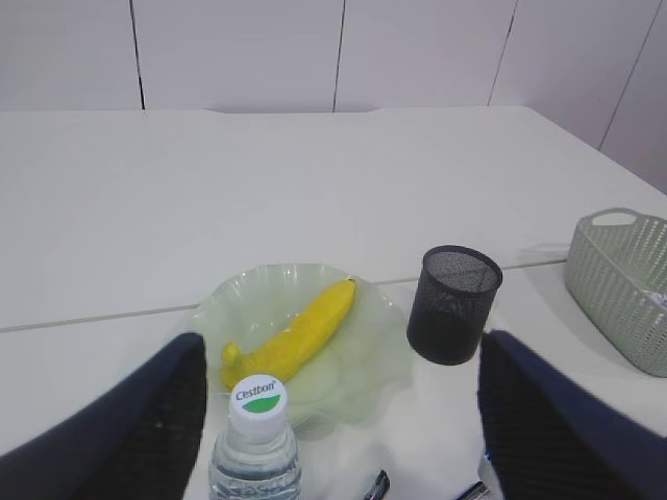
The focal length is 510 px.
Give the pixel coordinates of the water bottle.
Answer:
[255,449]

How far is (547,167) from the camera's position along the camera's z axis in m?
1.008

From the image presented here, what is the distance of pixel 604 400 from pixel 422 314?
20.9 cm

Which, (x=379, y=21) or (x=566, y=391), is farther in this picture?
(x=379, y=21)

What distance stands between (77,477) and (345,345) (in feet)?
1.645

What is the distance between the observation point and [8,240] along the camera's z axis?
66.1 centimetres

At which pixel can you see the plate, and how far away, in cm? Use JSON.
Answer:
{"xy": [386, 355], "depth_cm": 52.4}

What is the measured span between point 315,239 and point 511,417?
63.2cm

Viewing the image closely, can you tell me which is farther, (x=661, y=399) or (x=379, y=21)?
(x=379, y=21)

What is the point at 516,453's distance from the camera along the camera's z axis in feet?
0.325

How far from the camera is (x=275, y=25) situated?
1017 millimetres

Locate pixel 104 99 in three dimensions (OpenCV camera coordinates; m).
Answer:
(-0.450, -0.261, 1.012)

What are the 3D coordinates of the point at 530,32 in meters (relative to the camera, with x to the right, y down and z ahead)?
(0.448, -0.456, 1.178)

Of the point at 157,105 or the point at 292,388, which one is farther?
the point at 157,105

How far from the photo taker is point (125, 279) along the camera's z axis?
0.621 meters

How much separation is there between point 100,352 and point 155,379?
0.489 metres

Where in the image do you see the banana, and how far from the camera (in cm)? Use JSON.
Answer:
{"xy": [297, 331], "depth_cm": 52.1}

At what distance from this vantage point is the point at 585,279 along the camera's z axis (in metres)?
0.637

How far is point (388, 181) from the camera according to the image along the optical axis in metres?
0.895

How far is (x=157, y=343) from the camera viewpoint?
0.543 metres
